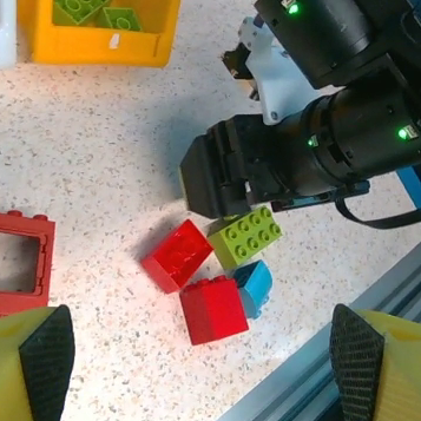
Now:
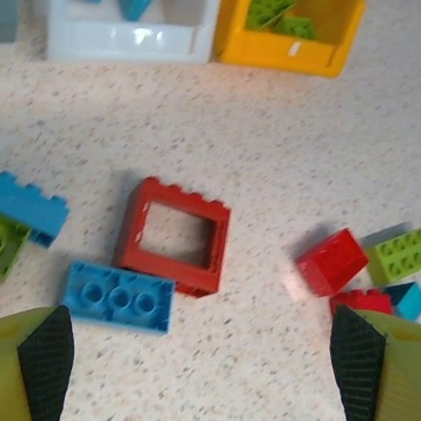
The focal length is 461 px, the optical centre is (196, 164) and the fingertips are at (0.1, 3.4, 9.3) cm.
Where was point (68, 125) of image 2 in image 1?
out of view
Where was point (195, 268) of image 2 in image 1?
[16, 295]
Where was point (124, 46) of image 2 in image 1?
out of view
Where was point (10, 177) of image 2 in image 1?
out of view
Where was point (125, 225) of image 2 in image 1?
out of view
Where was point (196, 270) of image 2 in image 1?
[18, 297]
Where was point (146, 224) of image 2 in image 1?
out of view
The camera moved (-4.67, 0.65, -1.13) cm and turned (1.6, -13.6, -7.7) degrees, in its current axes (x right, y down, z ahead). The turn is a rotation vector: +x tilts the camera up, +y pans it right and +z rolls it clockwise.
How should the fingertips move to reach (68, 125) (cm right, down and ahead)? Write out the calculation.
Match in image 1: out of view, so can't triangulate
Depth by eye ≈ 31.7 cm
Right of the camera = (x - centre x) × depth / focal length = (68 - 196) × 31.7 / 461 = -8.8 cm
Down from the camera = (y - centre y) × depth / focal length = (125 - 164) × 31.7 / 461 = -2.7 cm
From the fingertips = (right, down, depth) - fingertips = (-8.8, -2.7, 31.7) - (0.1, 3.4, 9.3) = (-8.9, -6.1, 22.4) cm
If I closed now, would that point be between the fingertips? no
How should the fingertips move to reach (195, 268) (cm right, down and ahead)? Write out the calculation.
Match in image 1: (16, 295)
Lens distortion: small
Without the rotation = (16, 295) rotated by (-1.6, 13.6, 7.7) degrees = (117, 283)
Shift in x = 117 - 195 = -78 px
Pixels from centre = 117 - 196 = -79 px
Depth = (focal length × move right - pixels from centre × move ahead) / shift = (461 × (-4.67) - (-79) × (-1.13)) / (-78) = (-2152.87 - 89.27) / (-78) = -2242.14 / (-78) = 28.7 cm
Right of the camera = (x - centre x) × depth / focal length = (195 - 196) × 28.7 / 461 = -0.1 cm
Down from the camera = (y - centre y) × depth / focal length = (268 - 164) × 28.7 / 461 = 6.5 cm
From the fingertips = (right, down, depth) - fingertips = (-0.1, 6.5, 28.7) - (0.1, 3.4, 9.3) = (-0.2, 3.1, 19.4) cm
If I closed now, would that point be between the fingertips? no
